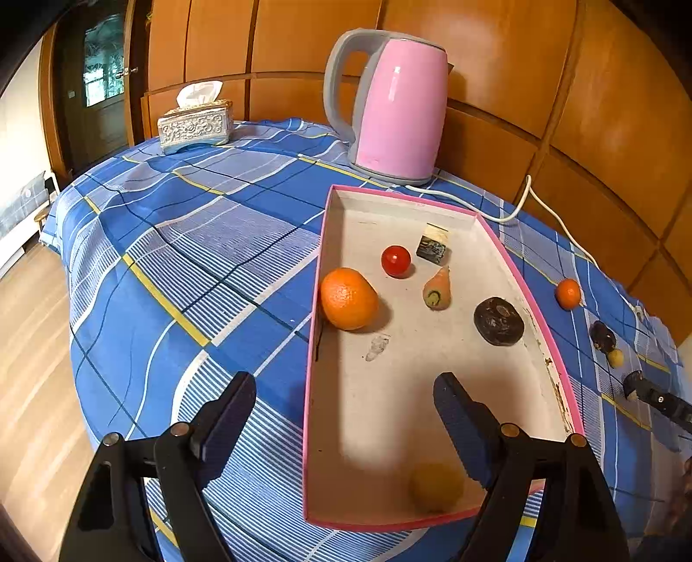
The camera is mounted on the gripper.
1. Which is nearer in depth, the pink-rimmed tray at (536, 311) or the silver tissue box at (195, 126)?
The pink-rimmed tray
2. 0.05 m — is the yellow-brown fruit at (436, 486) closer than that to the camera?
Nope
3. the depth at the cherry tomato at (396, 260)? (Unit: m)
Roughly 0.212 m
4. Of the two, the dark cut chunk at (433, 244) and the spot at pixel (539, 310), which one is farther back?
The dark cut chunk at (433, 244)
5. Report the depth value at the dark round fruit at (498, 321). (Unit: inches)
Roughly 7.0 in
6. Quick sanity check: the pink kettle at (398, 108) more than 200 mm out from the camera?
Yep
